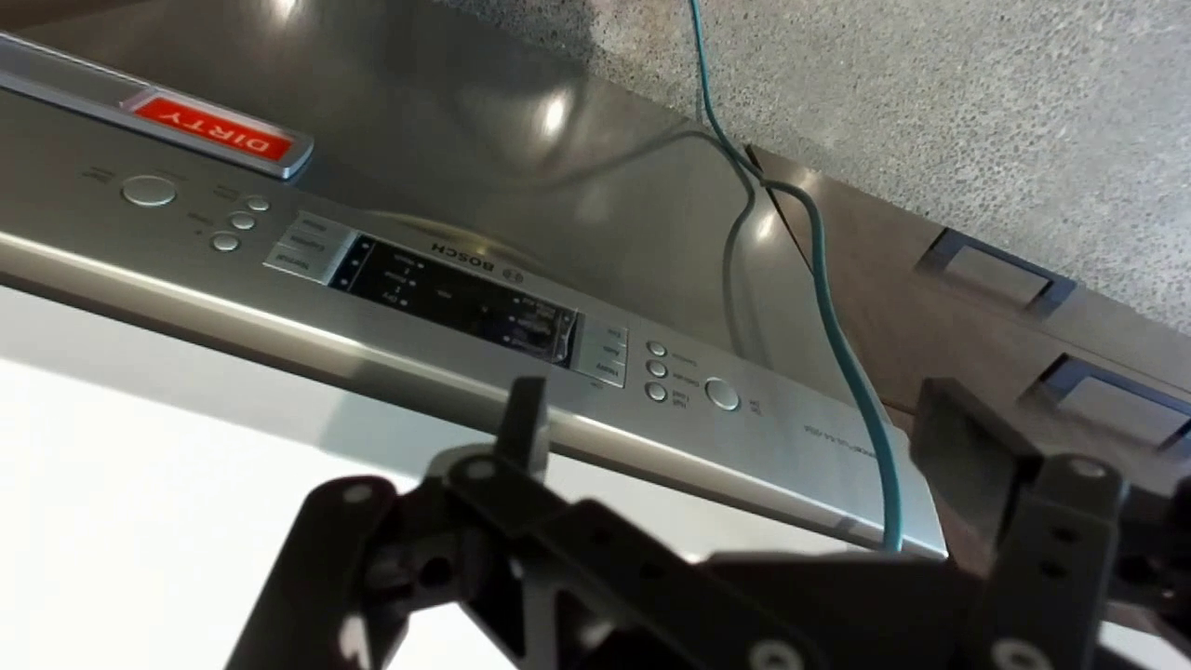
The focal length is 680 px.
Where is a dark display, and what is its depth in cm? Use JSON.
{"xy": [415, 285], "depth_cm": 34.0}
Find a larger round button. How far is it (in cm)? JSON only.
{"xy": [151, 192], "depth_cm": 31.6}
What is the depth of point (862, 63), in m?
0.993
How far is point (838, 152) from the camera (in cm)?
106.4
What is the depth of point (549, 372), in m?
0.332
